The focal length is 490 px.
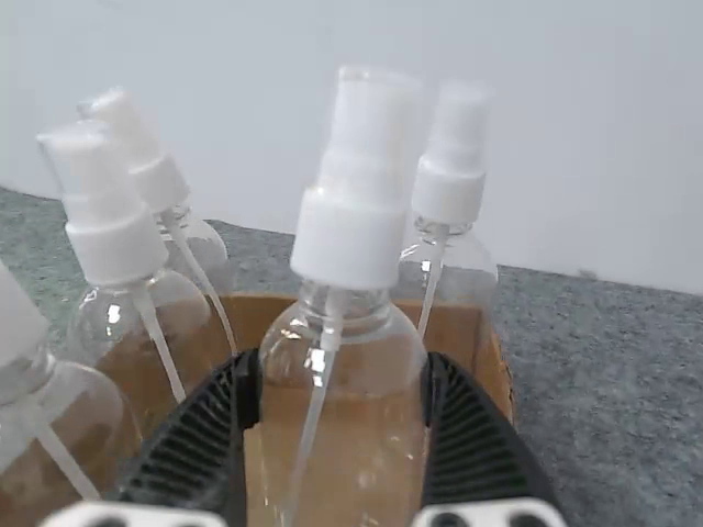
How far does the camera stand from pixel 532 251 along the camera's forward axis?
1.135 ft

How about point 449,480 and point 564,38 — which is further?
point 564,38

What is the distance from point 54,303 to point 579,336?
33.4 cm

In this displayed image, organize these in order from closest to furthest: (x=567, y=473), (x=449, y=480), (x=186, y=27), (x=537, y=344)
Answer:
(x=449, y=480)
(x=567, y=473)
(x=537, y=344)
(x=186, y=27)

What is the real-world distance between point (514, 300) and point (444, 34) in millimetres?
171

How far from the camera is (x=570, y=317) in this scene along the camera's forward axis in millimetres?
303

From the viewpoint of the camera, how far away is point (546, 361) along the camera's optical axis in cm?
26.9

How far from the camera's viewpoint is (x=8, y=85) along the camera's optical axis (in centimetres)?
43.9

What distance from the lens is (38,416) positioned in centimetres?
11.1

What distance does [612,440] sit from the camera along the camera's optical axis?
222mm

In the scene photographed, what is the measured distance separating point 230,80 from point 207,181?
8.7 cm

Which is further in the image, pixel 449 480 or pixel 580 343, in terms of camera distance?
pixel 580 343

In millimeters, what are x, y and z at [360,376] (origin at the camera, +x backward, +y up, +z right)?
(-111, -25, 0)

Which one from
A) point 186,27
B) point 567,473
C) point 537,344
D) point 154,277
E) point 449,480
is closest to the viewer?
point 449,480

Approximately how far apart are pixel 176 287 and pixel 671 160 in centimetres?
28.2

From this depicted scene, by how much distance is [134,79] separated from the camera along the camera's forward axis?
0.392m

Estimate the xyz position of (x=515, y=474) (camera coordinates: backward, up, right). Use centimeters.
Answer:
(-8.4, -3.5, 2.6)

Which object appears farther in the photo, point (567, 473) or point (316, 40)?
point (316, 40)

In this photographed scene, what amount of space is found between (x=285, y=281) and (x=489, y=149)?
0.166 meters

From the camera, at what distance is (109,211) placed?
133 mm

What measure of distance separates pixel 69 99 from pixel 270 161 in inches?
7.45

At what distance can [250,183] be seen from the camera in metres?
0.401

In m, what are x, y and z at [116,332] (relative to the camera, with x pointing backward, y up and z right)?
(-0.150, -0.020, -0.074)
